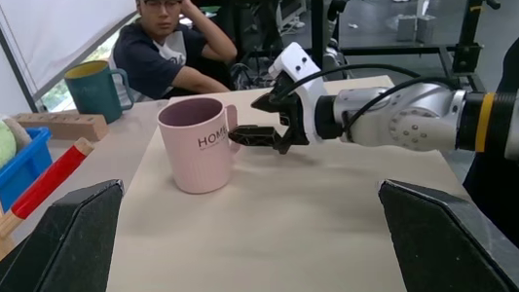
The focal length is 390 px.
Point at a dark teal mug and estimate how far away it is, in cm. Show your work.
Pixel: (89, 80)
Opposite edges: (74, 101), (127, 80)
Apparent size = sqrt((127 - 74)^2 + (101 - 80)^2) = 57 px
Physical size ≈ 10.4 cm
Distance from the camera = focal length * physical size / apparent size = 390 * 10.4 / 57 = 71.2 cm
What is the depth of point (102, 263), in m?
0.086
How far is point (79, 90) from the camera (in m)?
0.683
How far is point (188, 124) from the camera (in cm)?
49.0
